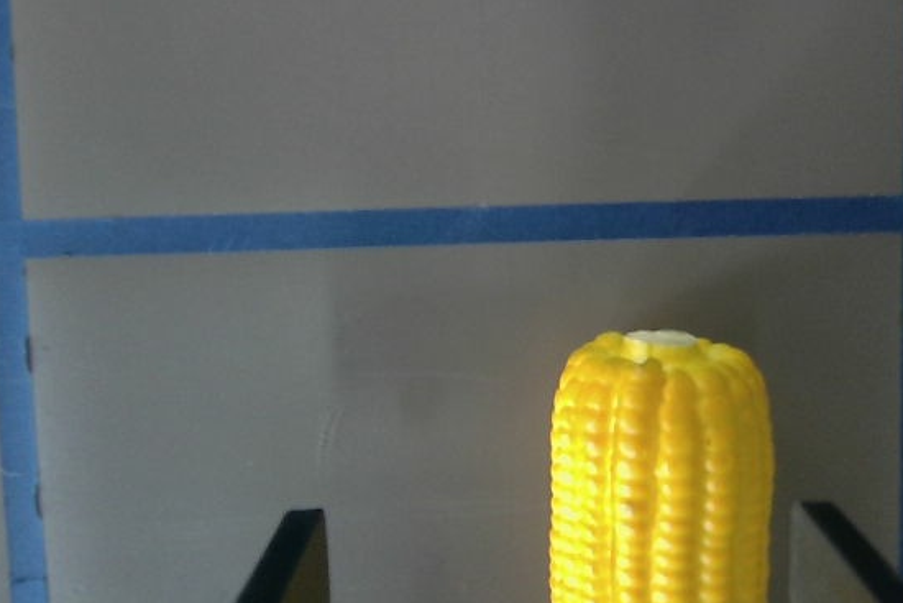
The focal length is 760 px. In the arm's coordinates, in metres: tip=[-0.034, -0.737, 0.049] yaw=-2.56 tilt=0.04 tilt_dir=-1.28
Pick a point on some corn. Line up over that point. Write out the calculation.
Corn: at (662, 449)
Where the gripper would land: (546, 495)
Error right in the image ~ 0.024 m
Error up in the image ~ 0.015 m
Image right, in the arm's axes = (cos(yaw), sin(yaw)) = (cos(-2.56), sin(-2.56)) = (-0.836, -0.549)
Image up, in the arm's axes = (-sin(yaw), cos(yaw)) = (0.549, -0.836)
Move = error right * image right + error up * image up = 0.024 * (-0.836, -0.549) + 0.015 * (0.549, -0.836) = (-0.012, -0.026) m
New position = tip + move = (-0.034, -0.737) + (-0.012, -0.026) = (-0.046, -0.763) m
Distance to move = sqrt((-0.012)**2 + (-0.026)**2) = 0.029 m
Lined up to begin with (within 0.02 m)? 0.029 >= 0.02, so no
